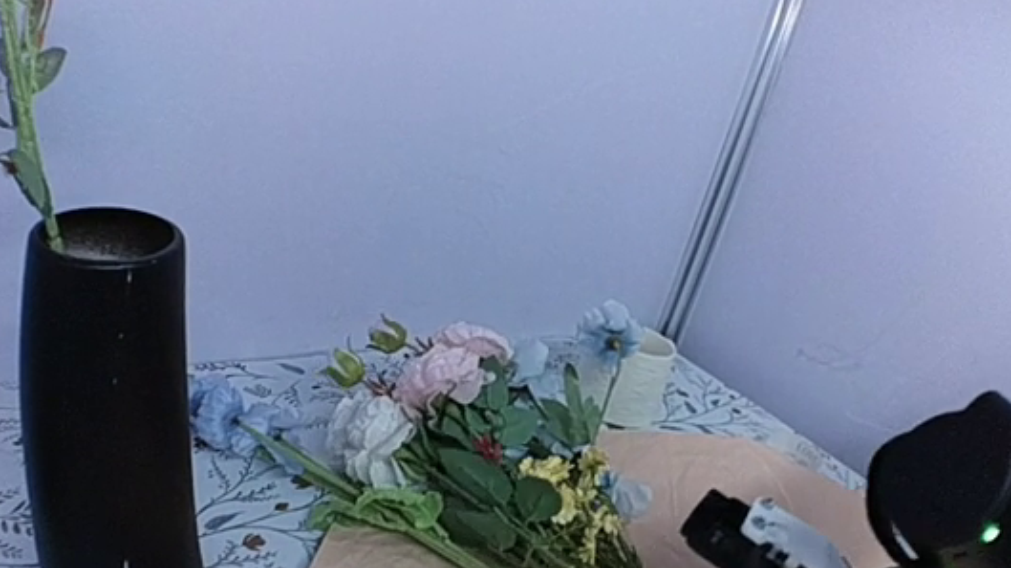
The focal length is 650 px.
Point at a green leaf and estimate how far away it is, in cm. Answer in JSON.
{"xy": [473, 473], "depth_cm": 42.3}
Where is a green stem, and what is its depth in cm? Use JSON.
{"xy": [21, 81], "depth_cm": 17.8}
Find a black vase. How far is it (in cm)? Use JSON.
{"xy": [102, 310], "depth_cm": 20.4}
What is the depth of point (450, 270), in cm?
68.2
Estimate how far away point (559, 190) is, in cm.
72.7
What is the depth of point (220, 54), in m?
0.420
